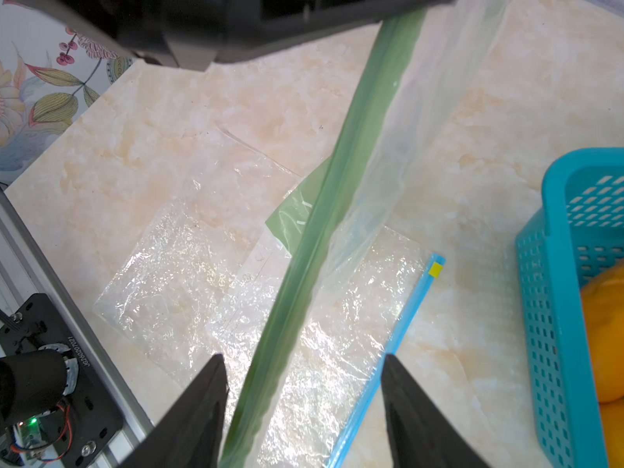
how far away is the spot at pixel 245,134 from the camera in this shot
I need it in cm.

34.9

Let me know the depth of the spot at pixel 426,436. I need it in cm.

6.4

Estimate the true distance between the spot at pixel 93,309 and the spot at pixel 426,436. I need it in cm.

40.3

I need to know which is nearer the camera, the spot at pixel 355,330 or the spot at pixel 140,233.

spot at pixel 355,330

The spot at pixel 245,134 is how far from the spot at pixel 267,212 in cm?

10.9

